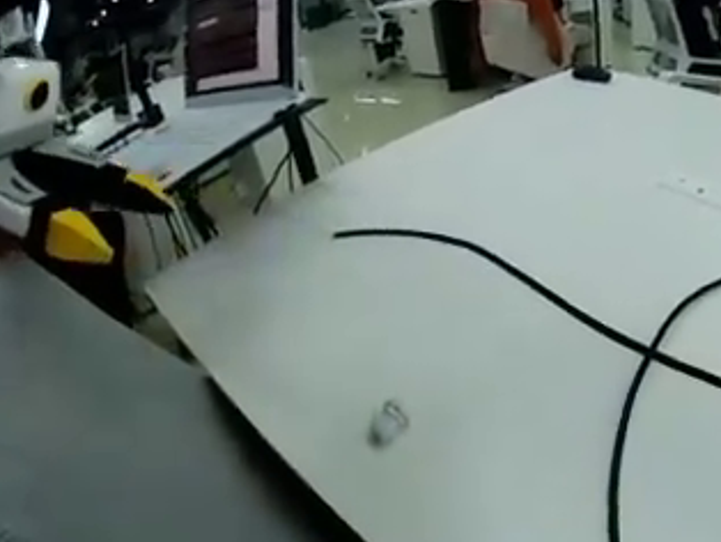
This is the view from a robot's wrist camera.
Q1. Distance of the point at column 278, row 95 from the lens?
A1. It's about 68.6 cm away.

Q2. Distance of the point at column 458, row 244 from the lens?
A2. It's about 53.7 cm away.

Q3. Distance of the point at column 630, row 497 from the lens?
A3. It's about 25.3 cm away.

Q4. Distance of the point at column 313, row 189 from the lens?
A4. It's about 76.7 cm away.

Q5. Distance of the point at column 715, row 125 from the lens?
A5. It's about 72.3 cm away.

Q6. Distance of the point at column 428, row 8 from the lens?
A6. It's about 400.8 cm away.

